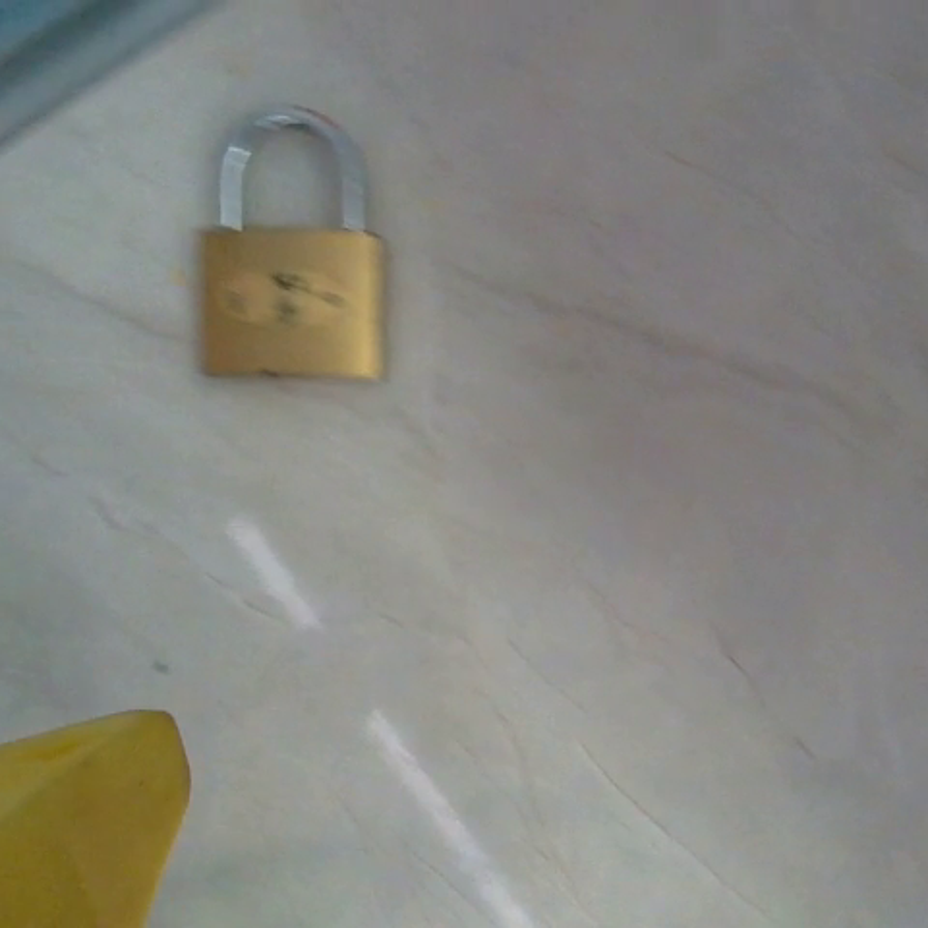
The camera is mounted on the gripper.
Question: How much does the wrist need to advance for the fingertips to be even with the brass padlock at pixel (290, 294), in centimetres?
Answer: Close to 13.5 centimetres.

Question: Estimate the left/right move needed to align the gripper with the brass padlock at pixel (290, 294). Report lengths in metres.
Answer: 0.073 metres left, approximately.

